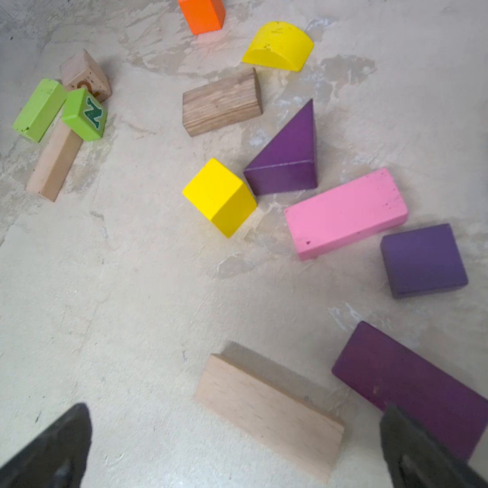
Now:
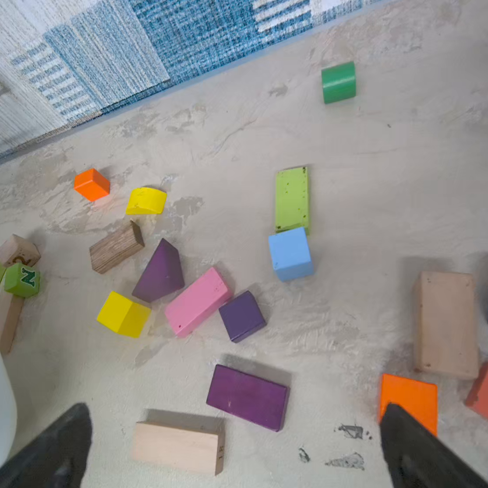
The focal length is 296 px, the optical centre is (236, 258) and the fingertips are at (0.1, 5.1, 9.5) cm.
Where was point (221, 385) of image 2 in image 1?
[364, 354]
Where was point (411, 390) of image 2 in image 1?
out of view
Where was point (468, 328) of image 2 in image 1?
out of view
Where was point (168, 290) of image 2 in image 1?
[290, 185]
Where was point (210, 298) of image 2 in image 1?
[372, 215]
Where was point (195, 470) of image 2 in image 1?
[285, 454]
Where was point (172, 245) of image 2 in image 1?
[313, 120]
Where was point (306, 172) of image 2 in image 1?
out of view
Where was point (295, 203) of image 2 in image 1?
out of view
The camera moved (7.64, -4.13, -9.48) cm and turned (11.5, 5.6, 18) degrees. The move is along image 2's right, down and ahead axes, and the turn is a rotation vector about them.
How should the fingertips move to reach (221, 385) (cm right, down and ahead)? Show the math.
Match in image 1: (364, 354)
Lens distortion: small
With the camera's turn undone = (364, 354) rotated by (-11.5, -5.6, -18) degrees = (372, 375)
Parallax in x = 372 − 221 = 151 px
Pixels from centre = 372 − 236 = 136 px
Depth = (focal length × move right − pixels from centre × move ahead) / parallax = (296 × 7.64 − 136 × (-9.48)) / 151 = (2261.44 − (-1289.28)) / 151 = 3550.72 / 151 = 23.5 cm
Right of the camera ≈ -1.2 cm
Down from the camera ≈ 9.4 cm
From the fingertips = (right, down, depth) − fingertips = (-1.2, 9.4, 23.5) − (0.1, 5.1, 9.5) = (-1.3, 4.3, 14.0) cm
Between the fingers? no
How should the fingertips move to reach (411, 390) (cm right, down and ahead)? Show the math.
Match in image 1: out of view, so can't triangulate
Depth by eye ≈ 17.9 cm
Right of the camera ≈ 10.6 cm
Down from the camera ≈ 7.4 cm
From the fingertips = (right, down, depth) − fingertips = (10.6, 7.4, 17.9) − (0.1, 5.1, 9.5) = (10.5, 2.3, 8.4) cm
Between the fingers? no
